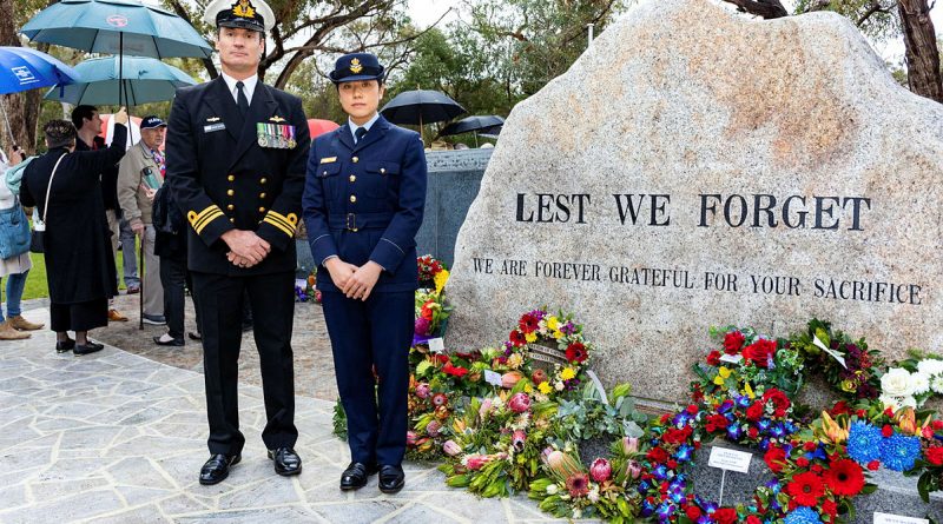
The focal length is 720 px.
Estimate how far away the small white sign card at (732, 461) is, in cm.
290.2
